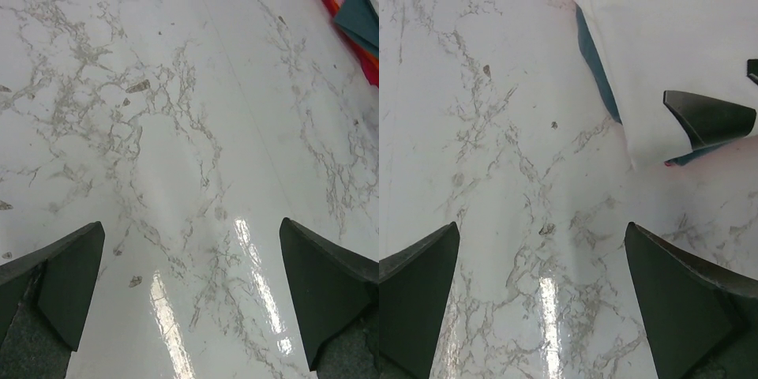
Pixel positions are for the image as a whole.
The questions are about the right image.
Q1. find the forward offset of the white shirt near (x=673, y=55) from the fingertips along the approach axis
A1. That'd be 5.1 centimeters.

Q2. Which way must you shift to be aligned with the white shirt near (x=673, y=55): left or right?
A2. Right!

